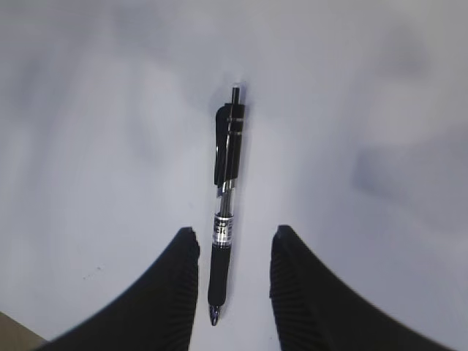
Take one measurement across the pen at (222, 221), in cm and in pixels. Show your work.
True size ≈ 13.8 cm
Edge pixels: (216, 323), (230, 102)
Size in the image = sqrt((230 - 216)^2 + (323 - 102)^2) = 221 px
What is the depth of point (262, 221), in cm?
21.7
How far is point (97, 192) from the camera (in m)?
0.237
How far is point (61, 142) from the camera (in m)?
0.235
